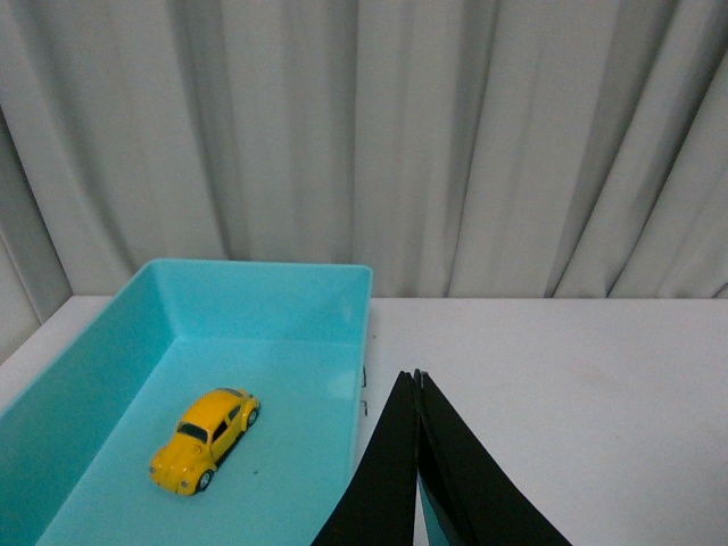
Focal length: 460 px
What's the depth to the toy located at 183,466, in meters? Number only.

0.350

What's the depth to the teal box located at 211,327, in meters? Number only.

0.519

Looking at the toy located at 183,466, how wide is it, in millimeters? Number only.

45

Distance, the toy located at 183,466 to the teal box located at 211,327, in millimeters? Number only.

195

